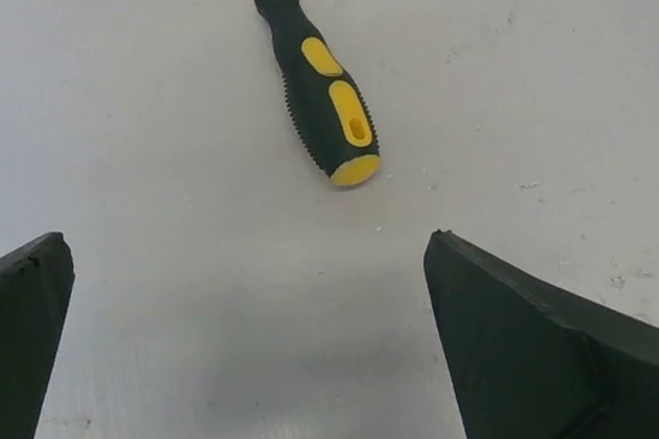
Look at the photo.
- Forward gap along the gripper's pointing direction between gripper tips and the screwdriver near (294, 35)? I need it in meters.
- Around 0.124 meters to go.
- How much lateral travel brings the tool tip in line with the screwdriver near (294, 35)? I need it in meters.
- Best guess: 0.018 meters to the right.
